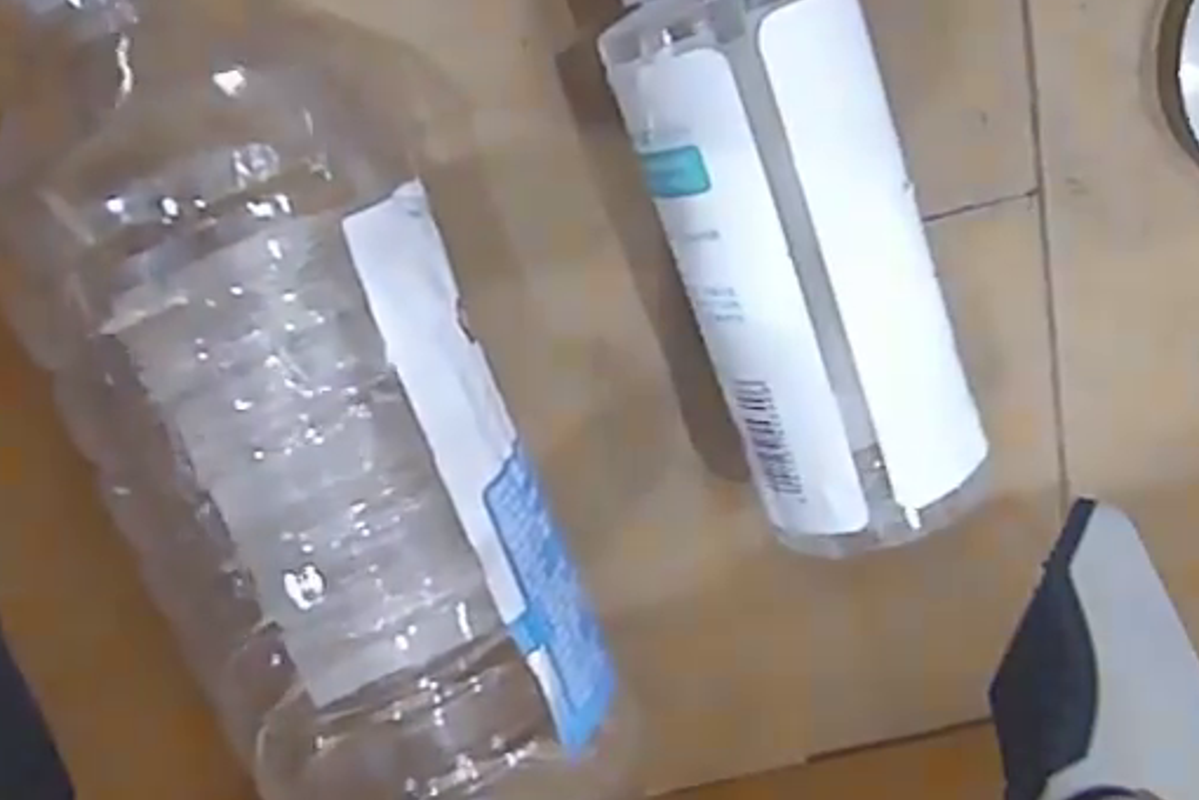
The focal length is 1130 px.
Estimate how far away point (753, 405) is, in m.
0.20
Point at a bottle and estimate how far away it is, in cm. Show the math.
Location: (741, 55)
Edge pixels: (633, 136), (875, 65)
Apparent span = sqrt((875 - 633)^2 + (136 - 65)^2) = 252 px
True span: about 3.9 cm
Distance = focal length * true span / apparent span = 1130 * 3.9 / 252 = 17.5 cm
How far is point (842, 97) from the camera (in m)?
0.17
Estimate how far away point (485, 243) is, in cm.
20.7
